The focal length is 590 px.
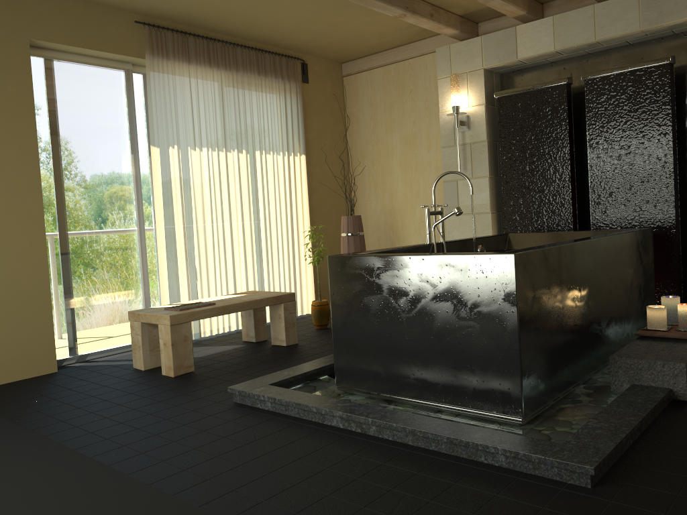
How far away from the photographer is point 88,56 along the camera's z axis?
4.55 metres

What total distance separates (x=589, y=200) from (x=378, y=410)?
3.12m

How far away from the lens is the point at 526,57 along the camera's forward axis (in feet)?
15.8

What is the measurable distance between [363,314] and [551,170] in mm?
2533

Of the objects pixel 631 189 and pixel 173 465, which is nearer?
pixel 173 465

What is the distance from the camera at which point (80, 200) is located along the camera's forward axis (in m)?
4.50

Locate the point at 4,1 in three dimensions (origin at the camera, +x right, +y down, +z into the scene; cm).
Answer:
(-226, -165, 396)

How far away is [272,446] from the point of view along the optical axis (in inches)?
98.5

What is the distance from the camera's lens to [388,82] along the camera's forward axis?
613 cm

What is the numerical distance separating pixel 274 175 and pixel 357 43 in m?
1.54

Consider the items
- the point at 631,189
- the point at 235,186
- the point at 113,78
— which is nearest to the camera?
the point at 631,189

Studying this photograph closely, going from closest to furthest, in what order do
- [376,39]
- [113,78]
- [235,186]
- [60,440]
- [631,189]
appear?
1. [60,440]
2. [631,189]
3. [113,78]
4. [235,186]
5. [376,39]

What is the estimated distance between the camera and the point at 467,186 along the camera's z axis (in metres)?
5.26

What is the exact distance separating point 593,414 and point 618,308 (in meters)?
1.08

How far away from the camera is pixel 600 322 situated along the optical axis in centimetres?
323

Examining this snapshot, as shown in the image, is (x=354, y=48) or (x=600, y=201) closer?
(x=600, y=201)

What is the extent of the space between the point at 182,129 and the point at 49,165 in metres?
1.07

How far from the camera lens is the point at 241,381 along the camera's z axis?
361 cm

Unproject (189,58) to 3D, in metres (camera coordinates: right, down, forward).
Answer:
(-1.30, -1.61, 5.01)

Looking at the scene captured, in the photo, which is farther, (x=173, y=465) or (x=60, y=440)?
(x=60, y=440)

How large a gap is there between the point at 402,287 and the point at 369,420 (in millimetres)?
659

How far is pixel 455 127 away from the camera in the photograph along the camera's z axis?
203 inches

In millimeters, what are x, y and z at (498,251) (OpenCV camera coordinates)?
(1141, 20, 4389)
